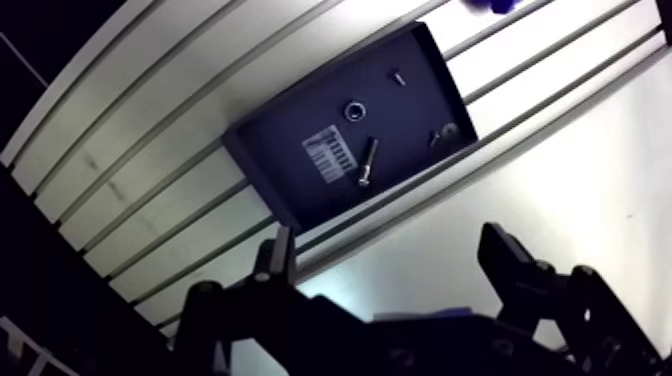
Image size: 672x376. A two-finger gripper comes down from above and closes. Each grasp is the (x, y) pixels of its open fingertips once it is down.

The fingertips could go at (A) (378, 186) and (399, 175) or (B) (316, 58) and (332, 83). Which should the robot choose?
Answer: B

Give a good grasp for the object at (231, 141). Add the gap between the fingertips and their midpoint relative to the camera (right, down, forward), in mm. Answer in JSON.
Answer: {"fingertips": [[311, 61], [326, 85]], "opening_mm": 26, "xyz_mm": [-2, -106, 334]}

